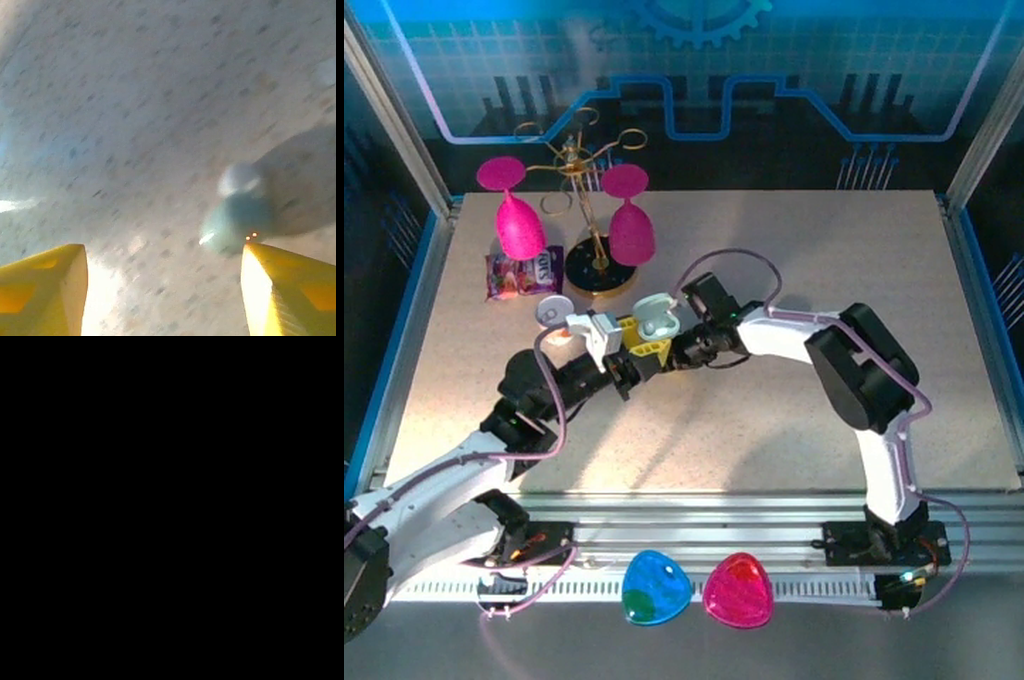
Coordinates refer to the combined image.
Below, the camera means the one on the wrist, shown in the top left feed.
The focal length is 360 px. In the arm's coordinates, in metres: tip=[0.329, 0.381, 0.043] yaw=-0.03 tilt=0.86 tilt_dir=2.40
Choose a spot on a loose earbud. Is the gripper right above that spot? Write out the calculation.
Loose earbud: at (233, 218)
Spot straight below the gripper: (224, 240)
Offset right in the picture ≈ 0.003 m
Offset up in the picture ≈ 0.007 m
Picture right, in the arm's axes = (cos(yaw), sin(yaw)) = (cos(-0.03), sin(-0.03)) = (1.000, -0.030)
Picture up, in the arm's axes = (-sin(yaw), cos(yaw)) = (0.030, 1.000)
Move = offset right × picture right + offset up × picture up = 0.003 × (1.000, -0.030) + 0.007 × (0.030, 1.000) = (0.003, 0.007) m
Target = tip + move = (0.329, 0.381) + (0.003, 0.007) = (0.332, 0.388) m
Length of the move = √(0.003² + 0.007²) = 0.008 m
Lined up (within 0.02 m)? 0.008 < 0.02, so yes
